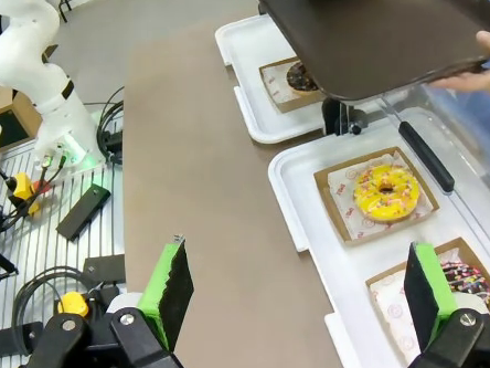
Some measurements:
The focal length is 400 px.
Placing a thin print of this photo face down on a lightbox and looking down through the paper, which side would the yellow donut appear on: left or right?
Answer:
left
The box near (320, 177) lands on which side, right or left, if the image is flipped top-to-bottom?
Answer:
right
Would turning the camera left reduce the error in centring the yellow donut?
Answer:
no
